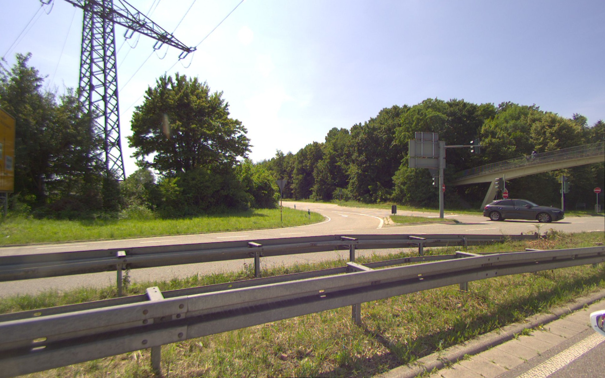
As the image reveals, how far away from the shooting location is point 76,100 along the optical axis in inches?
837

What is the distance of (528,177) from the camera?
46862mm

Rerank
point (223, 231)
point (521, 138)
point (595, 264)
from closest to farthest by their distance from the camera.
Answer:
point (595, 264) → point (223, 231) → point (521, 138)

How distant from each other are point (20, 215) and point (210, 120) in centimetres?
1439

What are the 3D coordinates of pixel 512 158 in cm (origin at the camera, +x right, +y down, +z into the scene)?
(3204, -486, 4780)

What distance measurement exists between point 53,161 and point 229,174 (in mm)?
12827

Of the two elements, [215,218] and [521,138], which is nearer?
[215,218]

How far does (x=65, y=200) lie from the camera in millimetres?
18844

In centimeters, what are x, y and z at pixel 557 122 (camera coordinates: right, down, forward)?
(4044, -1060, 4970)

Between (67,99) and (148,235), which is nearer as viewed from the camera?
(148,235)

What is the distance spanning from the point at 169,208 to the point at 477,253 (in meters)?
18.9

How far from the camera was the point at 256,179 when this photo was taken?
1413 inches

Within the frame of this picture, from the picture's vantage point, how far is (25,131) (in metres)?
17.3

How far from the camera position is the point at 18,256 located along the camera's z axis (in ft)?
27.4

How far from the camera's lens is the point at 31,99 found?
62.0ft

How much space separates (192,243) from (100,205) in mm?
13050

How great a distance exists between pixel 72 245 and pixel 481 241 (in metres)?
12.9

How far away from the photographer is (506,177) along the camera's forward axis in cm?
4884

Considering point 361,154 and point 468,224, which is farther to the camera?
point 361,154

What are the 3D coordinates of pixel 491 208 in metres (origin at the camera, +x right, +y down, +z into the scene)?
(14.52, 1.29, 24.10)

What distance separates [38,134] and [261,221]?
1353 centimetres

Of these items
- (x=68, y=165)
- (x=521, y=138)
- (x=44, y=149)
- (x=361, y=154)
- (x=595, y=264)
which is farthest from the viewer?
(x=361, y=154)

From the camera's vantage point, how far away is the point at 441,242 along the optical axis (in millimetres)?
8089
